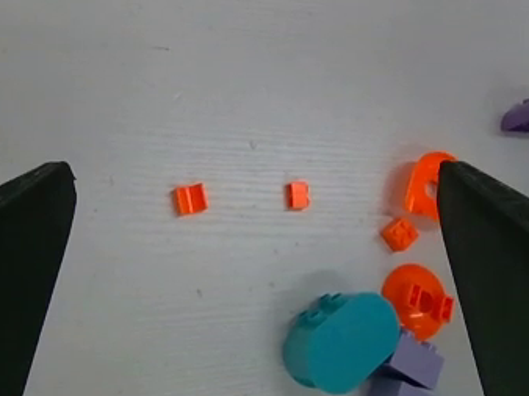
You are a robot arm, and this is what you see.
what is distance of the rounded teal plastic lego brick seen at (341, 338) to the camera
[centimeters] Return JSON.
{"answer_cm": 33.1}
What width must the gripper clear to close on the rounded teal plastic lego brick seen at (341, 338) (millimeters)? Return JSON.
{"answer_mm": 64}
